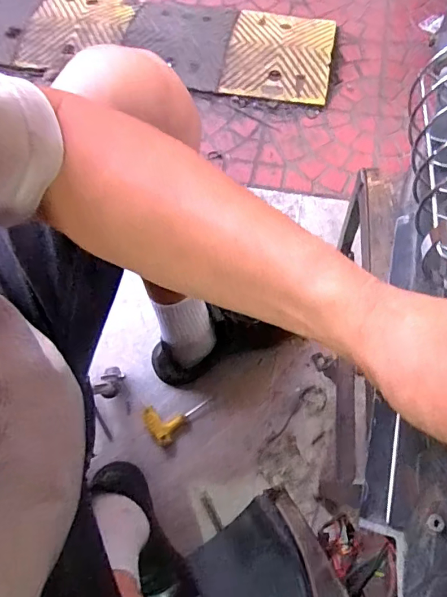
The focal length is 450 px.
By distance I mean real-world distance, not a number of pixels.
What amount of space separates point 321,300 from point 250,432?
589mm

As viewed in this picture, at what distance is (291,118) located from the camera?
0.991 meters

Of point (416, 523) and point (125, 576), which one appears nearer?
point (416, 523)

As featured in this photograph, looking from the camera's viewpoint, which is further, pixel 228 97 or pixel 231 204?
pixel 228 97

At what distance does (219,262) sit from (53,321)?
29.8cm

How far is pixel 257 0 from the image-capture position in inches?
47.13

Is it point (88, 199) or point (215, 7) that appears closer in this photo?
point (88, 199)

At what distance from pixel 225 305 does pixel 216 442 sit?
1.757 feet

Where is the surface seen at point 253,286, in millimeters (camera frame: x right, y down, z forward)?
(17, -7, 250)

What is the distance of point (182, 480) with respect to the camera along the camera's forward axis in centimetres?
75.4

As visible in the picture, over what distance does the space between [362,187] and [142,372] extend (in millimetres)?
510

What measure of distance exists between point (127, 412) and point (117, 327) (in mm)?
163

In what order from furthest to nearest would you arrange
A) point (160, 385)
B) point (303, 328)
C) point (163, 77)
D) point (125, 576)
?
point (160, 385) > point (125, 576) > point (163, 77) > point (303, 328)

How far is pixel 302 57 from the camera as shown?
1037 mm

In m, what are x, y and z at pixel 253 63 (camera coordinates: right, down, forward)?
(0.074, -0.550, 1.042)

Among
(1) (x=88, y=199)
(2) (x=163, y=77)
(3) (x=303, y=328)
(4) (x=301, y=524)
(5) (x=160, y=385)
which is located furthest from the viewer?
(5) (x=160, y=385)

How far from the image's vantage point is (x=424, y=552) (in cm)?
29.5

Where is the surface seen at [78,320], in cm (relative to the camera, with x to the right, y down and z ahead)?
(-15.3, 2.3, 50.1)

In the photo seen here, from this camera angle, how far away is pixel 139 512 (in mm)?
672

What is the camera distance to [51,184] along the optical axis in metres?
0.287

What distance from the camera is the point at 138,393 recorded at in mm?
810

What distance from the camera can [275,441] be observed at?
2.458ft

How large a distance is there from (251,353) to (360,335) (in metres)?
0.617
